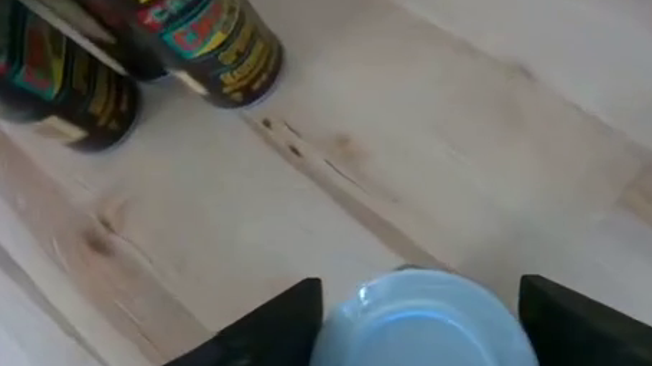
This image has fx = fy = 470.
Question: I'd like to know how much farther the spot at (152, 131) is than the spot at (29, 94) from where the camera is.
Answer: Approx. 0.043 m.

Question: Estimate the true distance between the spot at (152, 131) and the spot at (586, 224).
Answer: Approx. 0.215 m.

Question: How far does the camera sit from the spot at (586, 224)?
Answer: Approx. 0.178 m.

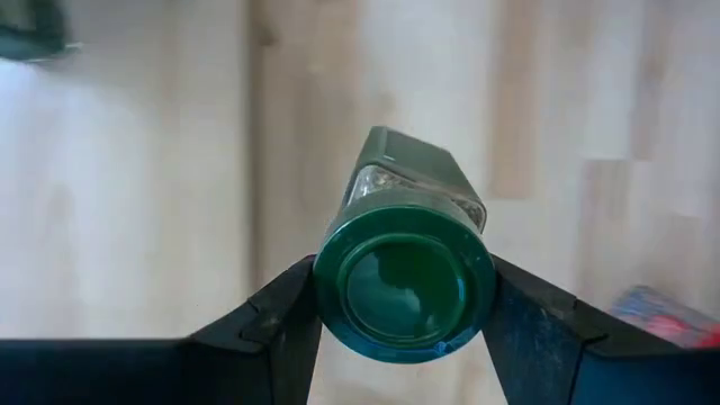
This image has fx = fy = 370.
Question: I'd like to know how much farther the spot at (577, 191) is than the spot at (101, 73) from where the camera is.
Answer: Approx. 0.044 m.

Question: Estimate the true distance between the spot at (29, 33) and the green-lidded jar at (404, 285).
Answer: Approx. 0.260 m.

Question: How far does the camera sit from the green-lidded jar at (404, 285)?
Answer: Approx. 0.085 m.

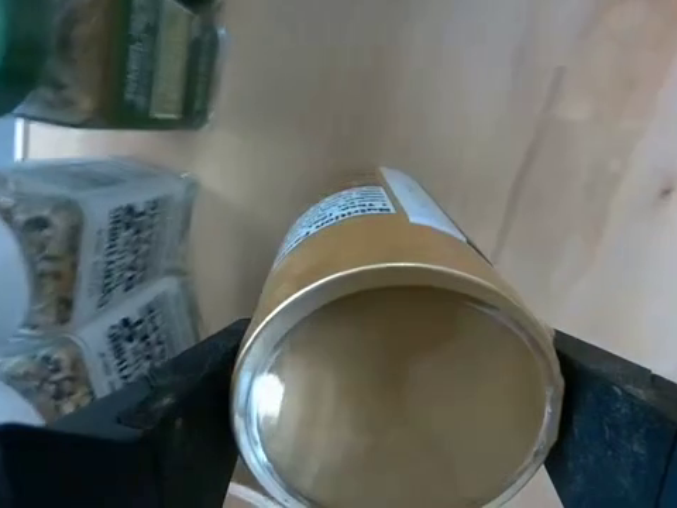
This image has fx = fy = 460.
Question: I'd like to know how much farther the spot at (553, 256) is than the tan-lidded jar at (394, 380) from where the camera is.
Answer: Approx. 0.144 m.

Question: Estimate the true distance between the spot at (553, 256) and the tan-lidded jar at (394, 380).
Answer: Approx. 0.174 m.

Question: How far does the camera sit from the spot at (505, 459)?
Answer: Approx. 0.081 m.

